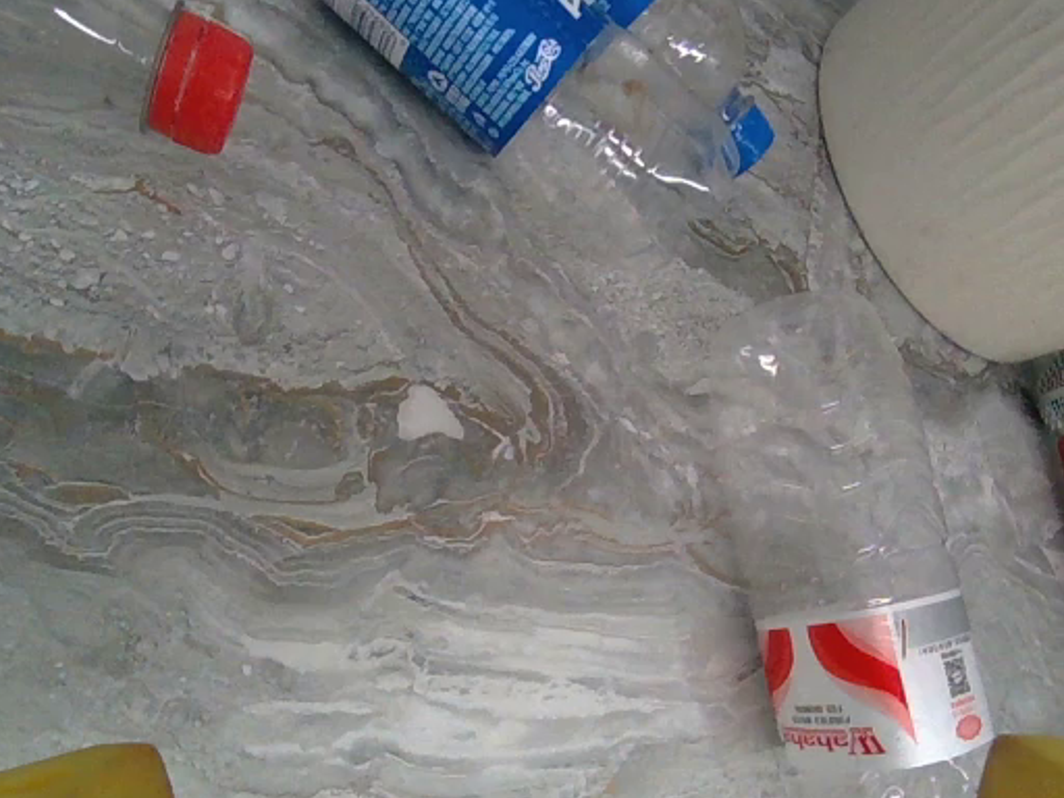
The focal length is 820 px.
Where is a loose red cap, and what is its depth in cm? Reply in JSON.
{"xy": [200, 77], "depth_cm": 18.9}
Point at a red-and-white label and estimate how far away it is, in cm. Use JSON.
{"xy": [861, 645], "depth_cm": 24.9}
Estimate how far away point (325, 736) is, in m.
0.209
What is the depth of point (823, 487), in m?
0.259
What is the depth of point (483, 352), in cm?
26.5
